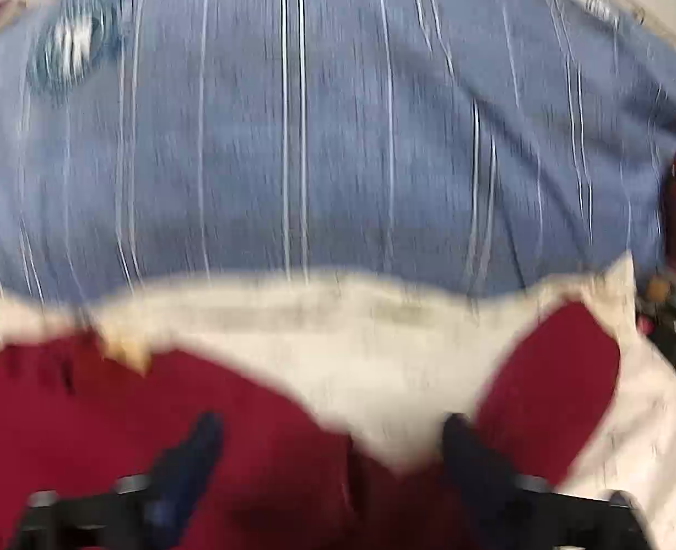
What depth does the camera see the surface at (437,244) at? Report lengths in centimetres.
about 30.2 centimetres

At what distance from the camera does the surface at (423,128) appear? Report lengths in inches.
about 11.0 inches

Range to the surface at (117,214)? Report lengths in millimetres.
about 284 millimetres

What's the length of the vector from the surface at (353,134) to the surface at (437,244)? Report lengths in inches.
about 4.9 inches

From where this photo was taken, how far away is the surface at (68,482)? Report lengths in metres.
about 0.123 metres

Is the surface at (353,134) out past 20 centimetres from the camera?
yes

